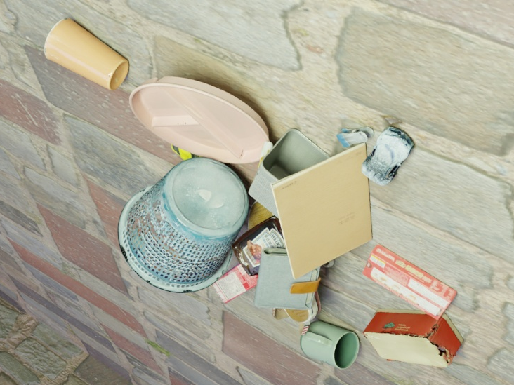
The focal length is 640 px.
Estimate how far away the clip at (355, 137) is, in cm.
89.7
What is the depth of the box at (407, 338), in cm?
117.0
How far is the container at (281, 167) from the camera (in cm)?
100.5
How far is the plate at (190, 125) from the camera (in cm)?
101.2
